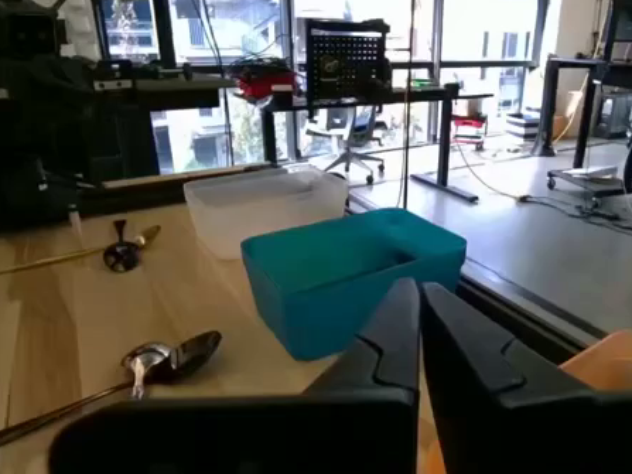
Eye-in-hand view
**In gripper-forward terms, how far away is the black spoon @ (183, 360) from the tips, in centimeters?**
19.0

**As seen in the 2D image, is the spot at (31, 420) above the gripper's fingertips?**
no

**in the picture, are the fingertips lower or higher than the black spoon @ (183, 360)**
higher

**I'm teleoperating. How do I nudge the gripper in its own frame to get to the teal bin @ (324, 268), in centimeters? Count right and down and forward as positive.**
-7.2, 15.8, 33.4

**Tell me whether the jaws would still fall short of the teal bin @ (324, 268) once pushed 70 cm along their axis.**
no

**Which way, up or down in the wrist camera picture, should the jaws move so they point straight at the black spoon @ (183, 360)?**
down

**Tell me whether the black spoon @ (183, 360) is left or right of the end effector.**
left

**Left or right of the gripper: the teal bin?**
left

